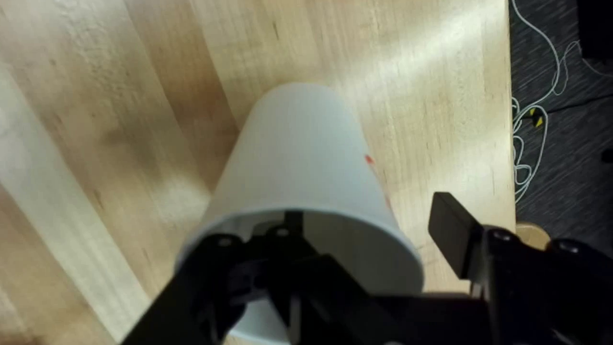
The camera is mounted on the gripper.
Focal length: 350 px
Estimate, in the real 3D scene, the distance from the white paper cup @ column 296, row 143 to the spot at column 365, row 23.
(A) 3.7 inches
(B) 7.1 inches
(A) 3.7 inches
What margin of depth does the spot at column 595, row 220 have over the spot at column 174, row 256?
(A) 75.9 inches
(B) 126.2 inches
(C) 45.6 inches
(A) 75.9 inches
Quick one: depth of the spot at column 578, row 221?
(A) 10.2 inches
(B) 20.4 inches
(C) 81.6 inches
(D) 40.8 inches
(C) 81.6 inches
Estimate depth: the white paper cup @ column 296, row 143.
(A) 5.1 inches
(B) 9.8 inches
(A) 5.1 inches
